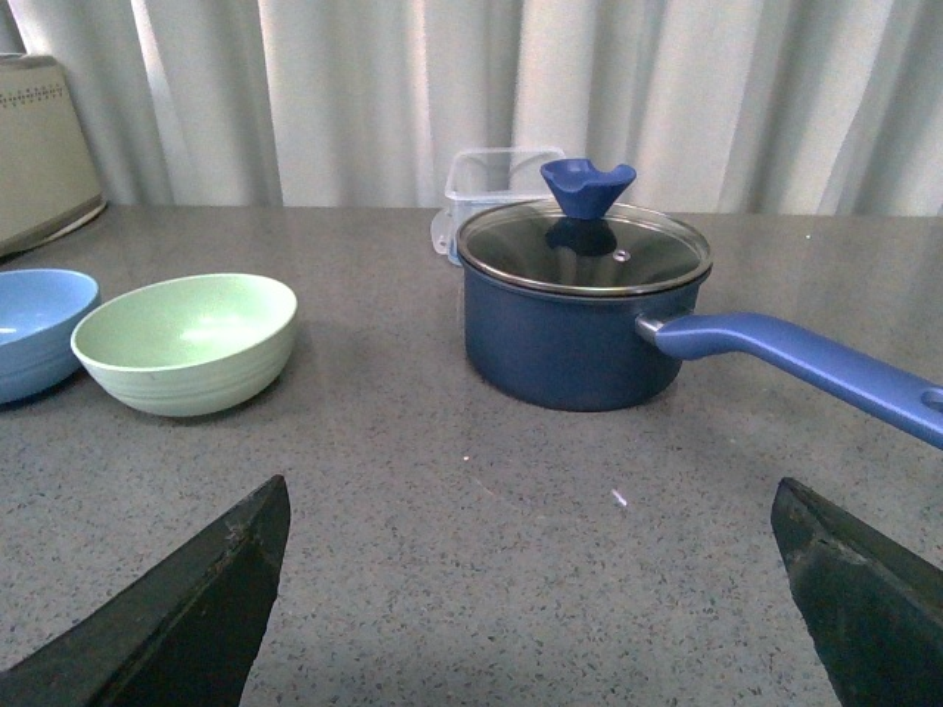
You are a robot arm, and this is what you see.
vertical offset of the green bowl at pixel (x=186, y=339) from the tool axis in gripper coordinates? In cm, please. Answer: down by 13.5 cm
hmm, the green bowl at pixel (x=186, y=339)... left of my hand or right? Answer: left
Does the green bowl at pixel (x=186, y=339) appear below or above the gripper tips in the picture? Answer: above
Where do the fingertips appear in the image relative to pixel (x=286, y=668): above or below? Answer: above
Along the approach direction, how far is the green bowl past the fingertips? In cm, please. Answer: about 30.9 cm
